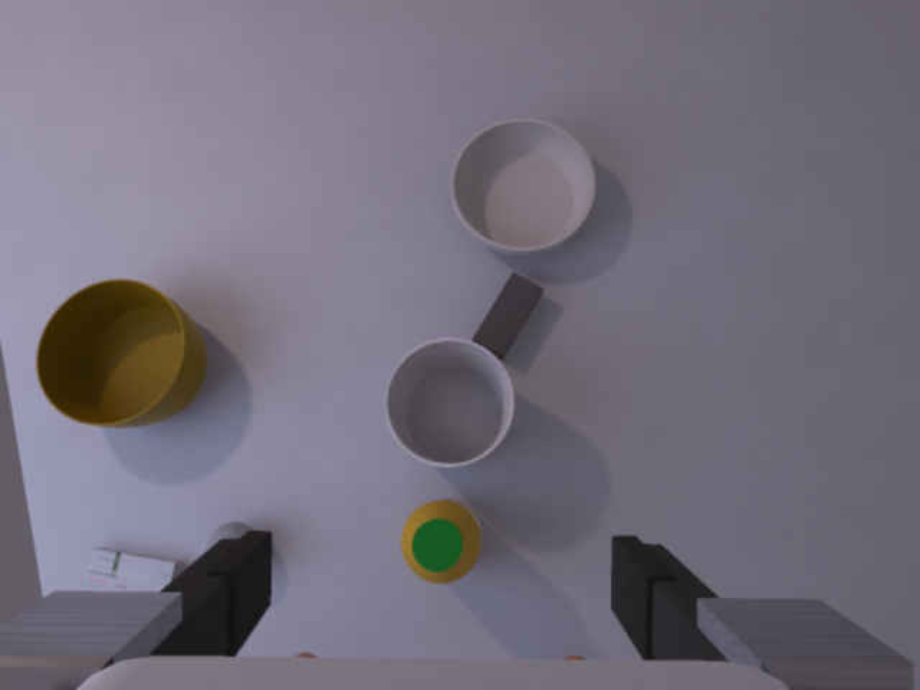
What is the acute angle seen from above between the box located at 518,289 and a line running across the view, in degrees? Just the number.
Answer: 59
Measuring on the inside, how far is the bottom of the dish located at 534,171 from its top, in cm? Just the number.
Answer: 3
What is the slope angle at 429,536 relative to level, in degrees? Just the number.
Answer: 0
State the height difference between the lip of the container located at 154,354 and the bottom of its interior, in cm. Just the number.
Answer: 5
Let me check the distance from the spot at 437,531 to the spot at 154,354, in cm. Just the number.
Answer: 29
